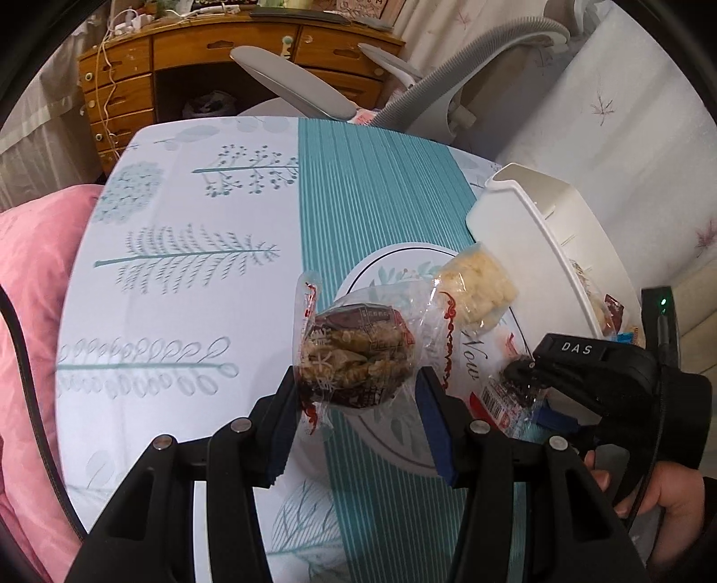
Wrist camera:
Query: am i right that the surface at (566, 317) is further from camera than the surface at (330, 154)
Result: no
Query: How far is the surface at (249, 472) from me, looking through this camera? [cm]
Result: about 6 cm
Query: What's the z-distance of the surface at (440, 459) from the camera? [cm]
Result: about 8 cm
